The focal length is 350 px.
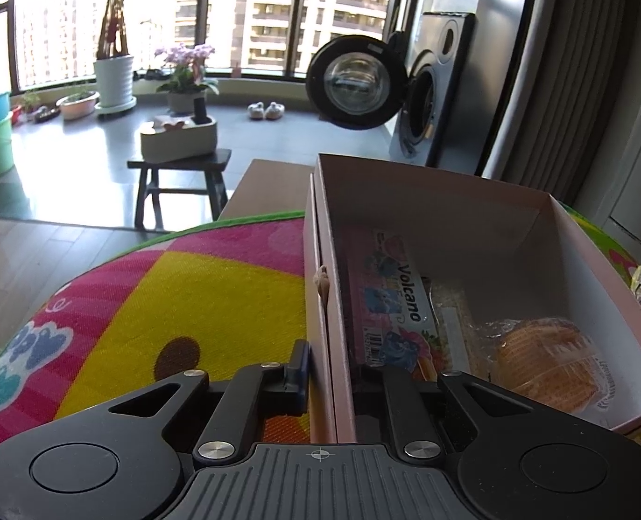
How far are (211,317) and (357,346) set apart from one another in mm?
83

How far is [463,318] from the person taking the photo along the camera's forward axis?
0.183 m

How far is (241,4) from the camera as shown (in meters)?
1.933

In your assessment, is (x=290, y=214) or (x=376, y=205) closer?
(x=376, y=205)

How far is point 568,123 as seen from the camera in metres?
0.687

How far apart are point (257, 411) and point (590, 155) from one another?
104.7 centimetres

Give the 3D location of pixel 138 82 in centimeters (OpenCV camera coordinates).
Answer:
(-136.1, -133.9, 212.3)

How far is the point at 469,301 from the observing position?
0.220 meters

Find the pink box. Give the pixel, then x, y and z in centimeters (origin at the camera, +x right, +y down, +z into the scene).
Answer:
[528, 218], at (17.0, -3.4, 24.7)

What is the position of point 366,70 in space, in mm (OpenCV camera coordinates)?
(229, -949, 1552)

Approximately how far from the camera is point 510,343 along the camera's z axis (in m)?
0.161

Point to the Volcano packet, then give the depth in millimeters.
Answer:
(393, 302), 188 millimeters

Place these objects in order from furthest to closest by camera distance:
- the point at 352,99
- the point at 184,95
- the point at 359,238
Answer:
the point at 184,95 > the point at 352,99 > the point at 359,238

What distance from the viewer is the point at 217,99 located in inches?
89.07

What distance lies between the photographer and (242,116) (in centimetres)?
209.2

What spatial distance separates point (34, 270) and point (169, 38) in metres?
2.052

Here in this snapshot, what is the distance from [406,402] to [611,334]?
0.183 metres

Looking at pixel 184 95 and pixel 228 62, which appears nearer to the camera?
pixel 184 95

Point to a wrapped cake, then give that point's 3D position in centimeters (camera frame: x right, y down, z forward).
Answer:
(547, 358), at (11.6, 5.0, 14.5)

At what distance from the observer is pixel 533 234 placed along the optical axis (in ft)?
0.825
